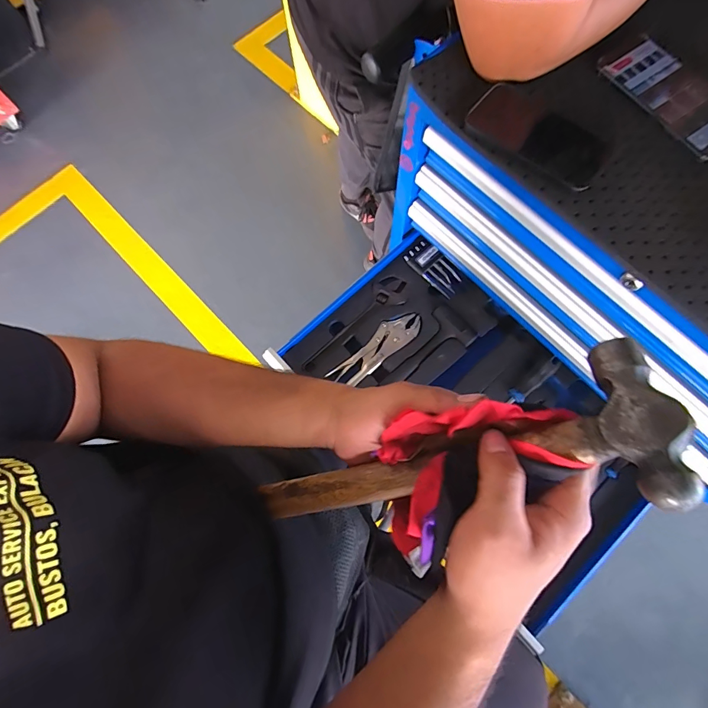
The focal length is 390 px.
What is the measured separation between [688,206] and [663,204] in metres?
0.03

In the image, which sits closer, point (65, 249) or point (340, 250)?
point (65, 249)

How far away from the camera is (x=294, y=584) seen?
0.34 m

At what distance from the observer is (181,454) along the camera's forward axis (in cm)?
34.3

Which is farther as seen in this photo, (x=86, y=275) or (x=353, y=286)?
(x=86, y=275)

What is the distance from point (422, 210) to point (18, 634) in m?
0.67

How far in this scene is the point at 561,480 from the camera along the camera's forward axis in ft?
0.77

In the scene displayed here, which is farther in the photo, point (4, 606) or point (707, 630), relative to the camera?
point (707, 630)

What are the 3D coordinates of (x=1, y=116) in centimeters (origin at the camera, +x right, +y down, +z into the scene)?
(-144.1, -97.2, 160.9)

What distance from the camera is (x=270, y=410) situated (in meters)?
0.32

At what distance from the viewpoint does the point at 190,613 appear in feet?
0.76

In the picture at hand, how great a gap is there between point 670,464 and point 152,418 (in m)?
0.35

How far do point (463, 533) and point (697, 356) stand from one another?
37.8cm

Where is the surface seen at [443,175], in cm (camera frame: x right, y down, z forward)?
(13.1, -26.1, 57.7)

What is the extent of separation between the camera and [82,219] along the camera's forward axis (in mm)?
1624

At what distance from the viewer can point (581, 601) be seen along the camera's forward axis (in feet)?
4.11

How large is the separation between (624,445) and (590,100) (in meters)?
0.44

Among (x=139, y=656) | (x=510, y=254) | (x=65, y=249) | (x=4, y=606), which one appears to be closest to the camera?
(x=4, y=606)

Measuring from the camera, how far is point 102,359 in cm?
33.2

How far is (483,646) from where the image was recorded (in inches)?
8.87

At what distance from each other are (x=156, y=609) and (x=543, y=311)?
61.8 centimetres

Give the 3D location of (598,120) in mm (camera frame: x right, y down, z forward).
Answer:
(278, -266, 448)

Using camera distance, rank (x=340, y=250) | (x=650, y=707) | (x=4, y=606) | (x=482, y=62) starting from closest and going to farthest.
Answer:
(x=4, y=606) < (x=482, y=62) < (x=650, y=707) < (x=340, y=250)
